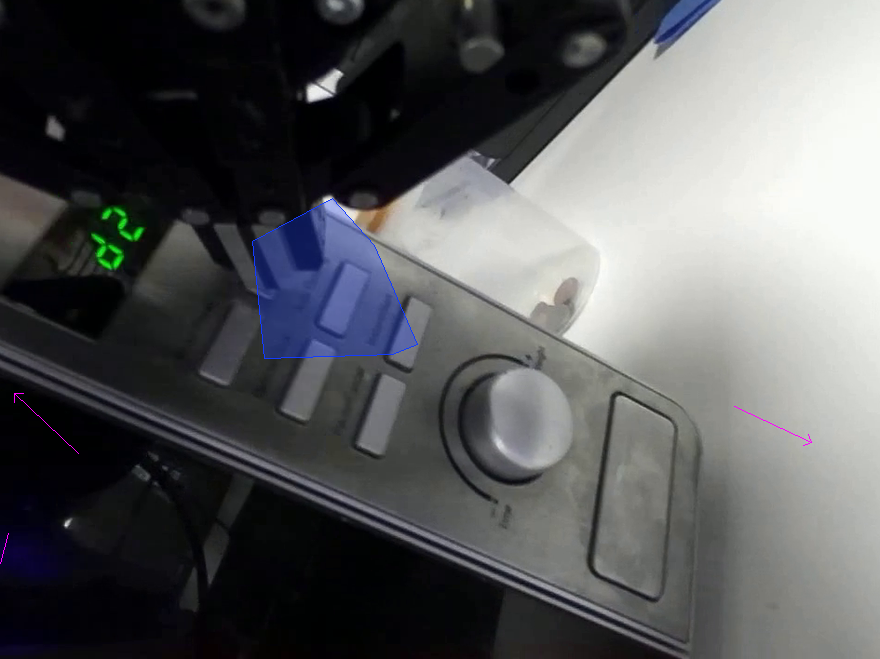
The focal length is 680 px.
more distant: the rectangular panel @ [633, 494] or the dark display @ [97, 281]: the rectangular panel
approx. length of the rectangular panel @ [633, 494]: 64 mm
